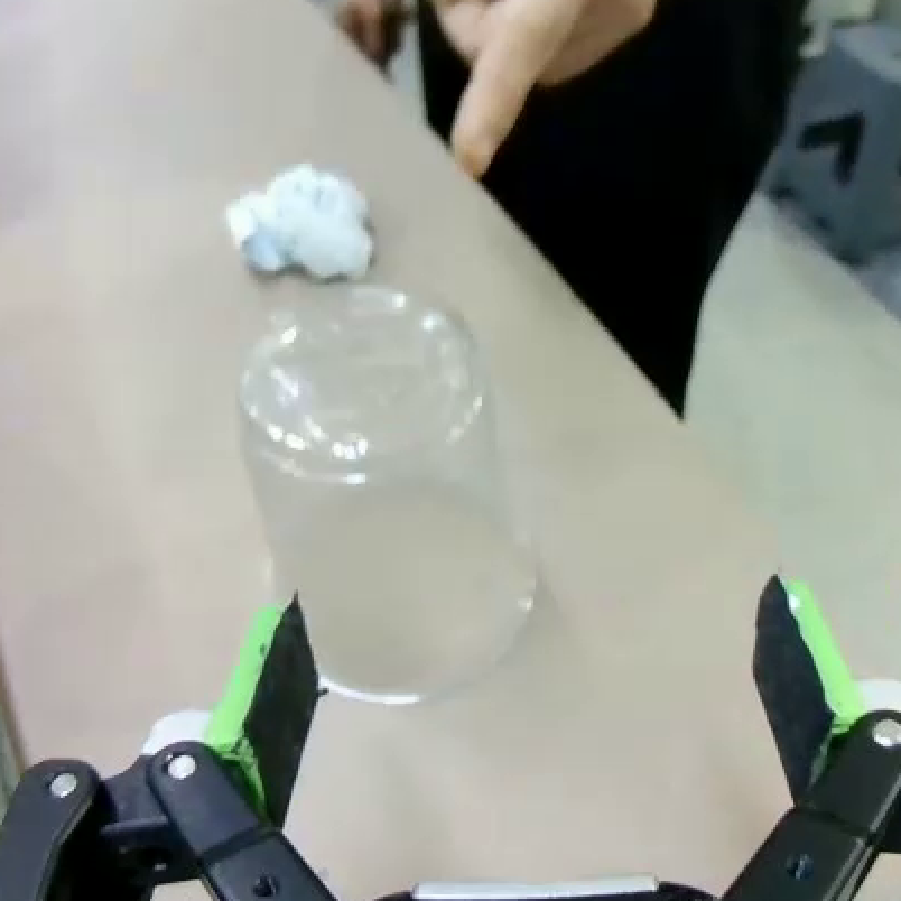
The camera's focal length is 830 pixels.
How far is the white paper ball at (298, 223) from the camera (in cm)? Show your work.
Physical size ≈ 6.3 cm
Edge pixels: (227, 223), (368, 223)
Apparent size = 368 - 227 = 141 px
Depth = focal length * physical size / apparent size = 830 * 6.3 / 141 = 37.1 cm
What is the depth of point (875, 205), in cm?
171.1
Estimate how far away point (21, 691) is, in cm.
23.3
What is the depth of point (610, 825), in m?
0.211
